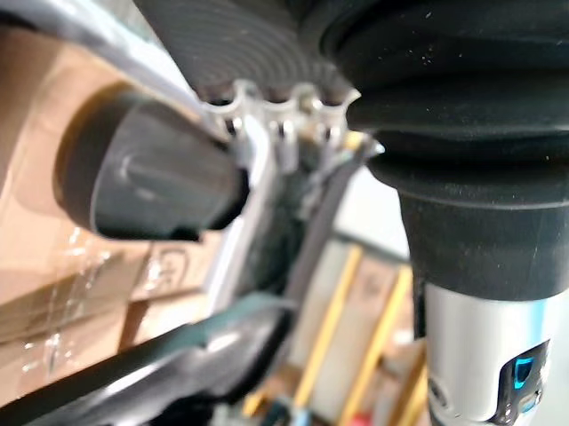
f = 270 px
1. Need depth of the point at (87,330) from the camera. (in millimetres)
about 290 mm
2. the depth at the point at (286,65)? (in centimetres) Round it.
about 10 cm
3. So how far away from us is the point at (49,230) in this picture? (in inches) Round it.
about 8 in
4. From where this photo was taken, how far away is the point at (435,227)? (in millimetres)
about 83 mm
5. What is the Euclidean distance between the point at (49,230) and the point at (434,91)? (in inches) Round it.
about 11 in
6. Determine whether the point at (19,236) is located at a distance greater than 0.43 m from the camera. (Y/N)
N
